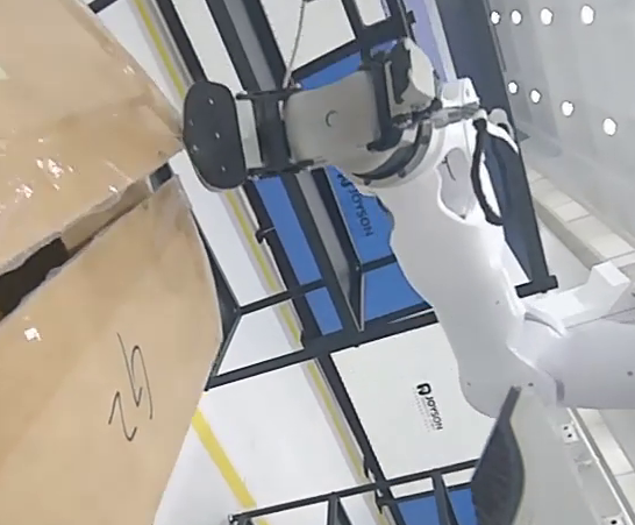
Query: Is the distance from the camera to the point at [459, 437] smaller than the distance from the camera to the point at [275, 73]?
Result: No.
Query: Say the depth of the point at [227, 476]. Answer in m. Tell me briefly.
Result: About 1.90 metres from the camera.
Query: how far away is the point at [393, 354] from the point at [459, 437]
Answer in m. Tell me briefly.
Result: Straight line: 0.70 metres.
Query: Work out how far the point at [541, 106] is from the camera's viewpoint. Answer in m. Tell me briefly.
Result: That's 5.78 metres.
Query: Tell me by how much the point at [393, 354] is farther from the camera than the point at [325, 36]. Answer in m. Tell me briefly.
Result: Around 0.45 metres, I think.
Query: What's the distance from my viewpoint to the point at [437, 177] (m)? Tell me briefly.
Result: 0.45 metres or so.
